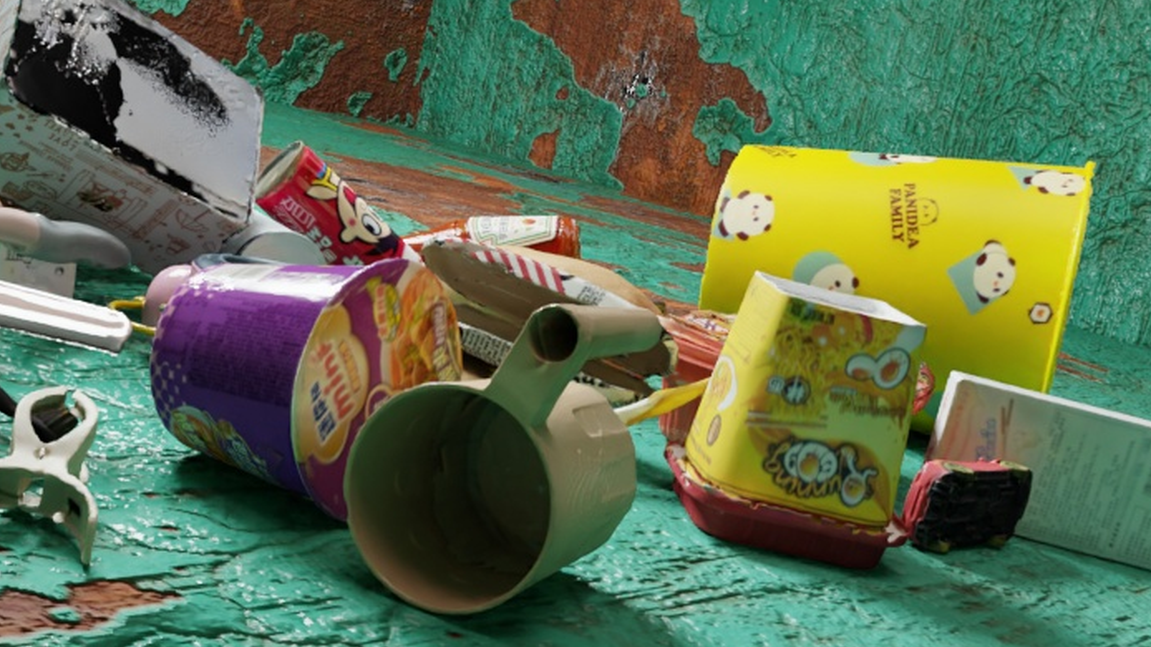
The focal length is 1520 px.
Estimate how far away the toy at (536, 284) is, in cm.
108.3
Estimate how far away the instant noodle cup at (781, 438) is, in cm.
77.5
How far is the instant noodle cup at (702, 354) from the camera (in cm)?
94.4
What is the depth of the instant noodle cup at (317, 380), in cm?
64.9
